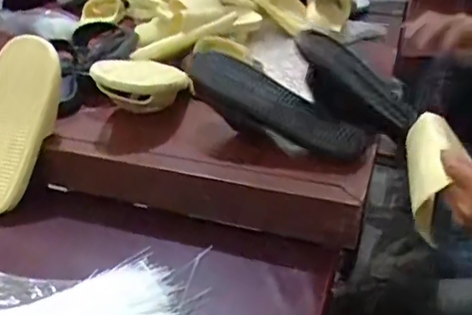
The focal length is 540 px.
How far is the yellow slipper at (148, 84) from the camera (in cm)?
77.8
